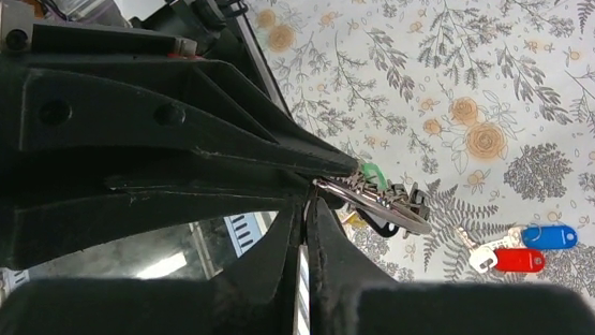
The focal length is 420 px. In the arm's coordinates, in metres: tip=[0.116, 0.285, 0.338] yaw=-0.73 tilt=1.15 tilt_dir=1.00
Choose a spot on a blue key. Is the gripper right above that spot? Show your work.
Blue key: pixel (546, 236)
Going straight down, the gripper lands at: (417, 240)
Error right in the picture ≈ 0.123 m
Error up in the picture ≈ 0.000 m
Picture right, in the arm's axes = (cos(yaw), sin(yaw)) = (cos(-0.73), sin(-0.73)) = (0.745, -0.667)
Picture up, in the arm's axes = (-sin(yaw), cos(yaw)) = (0.667, 0.745)
Move = error right × picture right + error up × picture up = 0.123 × (0.745, -0.667) + 0.000 × (0.667, 0.745) = (0.092, -0.082) m
New position = tip + move = (0.116, 0.285) + (0.092, -0.082) = (0.208, 0.203) m
Length of the move = √(0.092² + (-0.082)²) = 0.123 m
Lined up (within 0.02 m)? 0.123 ≥ 0.02, so no
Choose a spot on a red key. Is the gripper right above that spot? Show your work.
Red key: pixel (512, 259)
Going straight down, the gripper lands at: (417, 240)
Error right in the picture ≈ 0.091 m
Error up in the picture ≈ -0.021 m
Picture right, in the arm's axes = (cos(yaw), sin(yaw)) = (cos(-0.73), sin(-0.73)) = (0.745, -0.667)
Picture up, in the arm's axes = (-sin(yaw), cos(yaw)) = (0.667, 0.745)
Move = error right × picture right + error up × picture up = 0.091 × (0.745, -0.667) + (-0.021) × (0.667, 0.745) = (0.054, -0.076) m
New position = tip + move = (0.116, 0.285) + (0.054, -0.076) = (0.170, 0.209) m
Length of the move = √(0.054² + (-0.076)²) = 0.093 m
Lined up (within 0.02 m)? 0.093 ≥ 0.02, so no
